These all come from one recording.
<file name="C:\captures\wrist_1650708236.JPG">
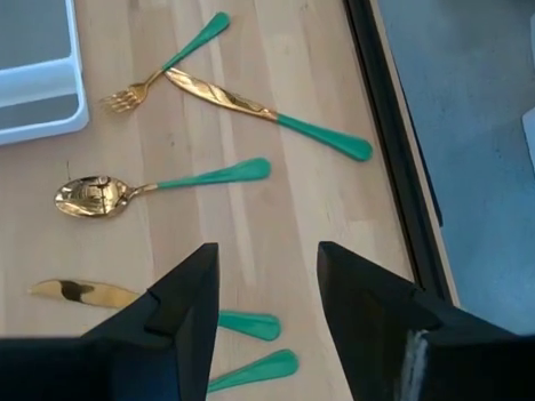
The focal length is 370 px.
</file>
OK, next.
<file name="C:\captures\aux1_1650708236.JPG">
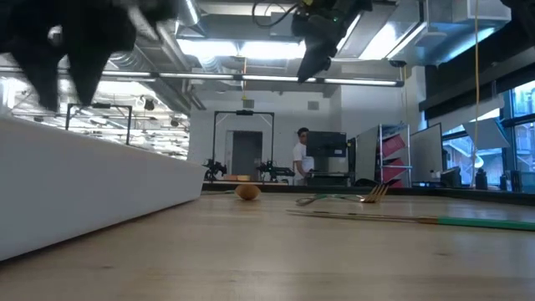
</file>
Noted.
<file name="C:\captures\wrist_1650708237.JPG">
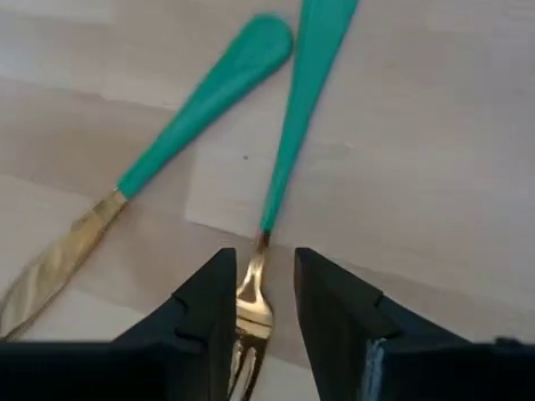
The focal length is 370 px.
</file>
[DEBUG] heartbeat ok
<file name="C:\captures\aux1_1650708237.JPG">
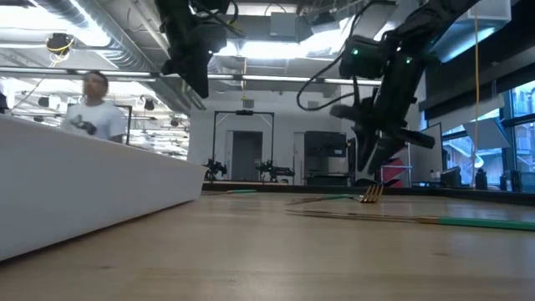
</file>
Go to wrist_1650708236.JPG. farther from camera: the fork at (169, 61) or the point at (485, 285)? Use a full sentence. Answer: Of the fork at (169, 61) and the point at (485, 285), the one farther from the camera is the point at (485, 285).
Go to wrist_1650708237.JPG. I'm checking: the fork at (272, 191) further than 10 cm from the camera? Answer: yes
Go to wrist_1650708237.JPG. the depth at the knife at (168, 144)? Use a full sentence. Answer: The range from the camera to the knife at (168, 144) is 16.5 cm.
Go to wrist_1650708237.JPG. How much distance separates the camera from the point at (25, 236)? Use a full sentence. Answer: The point at (25, 236) lies at roughly 18.6 cm from the camera.
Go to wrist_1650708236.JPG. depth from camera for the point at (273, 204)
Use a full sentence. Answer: The z-distance from the camera to the point at (273, 204) is 36.5 cm.
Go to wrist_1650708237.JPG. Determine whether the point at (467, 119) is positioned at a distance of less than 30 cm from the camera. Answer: yes
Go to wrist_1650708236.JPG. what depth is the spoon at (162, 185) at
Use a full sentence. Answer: The distance between the lens and the spoon at (162, 185) is 35.7 cm.
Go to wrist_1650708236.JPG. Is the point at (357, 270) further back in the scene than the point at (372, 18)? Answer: no
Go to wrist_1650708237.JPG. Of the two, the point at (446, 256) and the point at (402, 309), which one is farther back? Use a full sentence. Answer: Of the point at (446, 256) and the point at (402, 309), the one sitting further away is the point at (446, 256).
